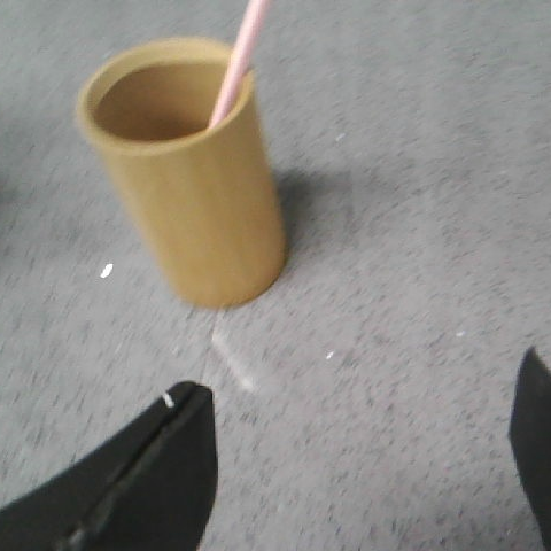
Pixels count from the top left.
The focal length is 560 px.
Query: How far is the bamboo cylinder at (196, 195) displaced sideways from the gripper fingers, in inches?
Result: 3 inches left
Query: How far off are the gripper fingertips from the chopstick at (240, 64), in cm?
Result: 20 centimeters
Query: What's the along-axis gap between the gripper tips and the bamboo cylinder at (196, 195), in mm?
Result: 165 millimeters
